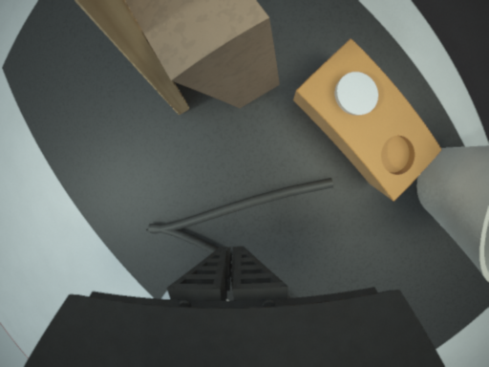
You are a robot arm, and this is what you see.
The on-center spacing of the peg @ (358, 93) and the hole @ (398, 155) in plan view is 0.04 meters.
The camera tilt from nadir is 15°.
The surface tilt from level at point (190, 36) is 0°.
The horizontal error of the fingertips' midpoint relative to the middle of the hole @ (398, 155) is 0.11 meters.
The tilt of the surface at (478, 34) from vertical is 0°.
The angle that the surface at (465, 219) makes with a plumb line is 7°.
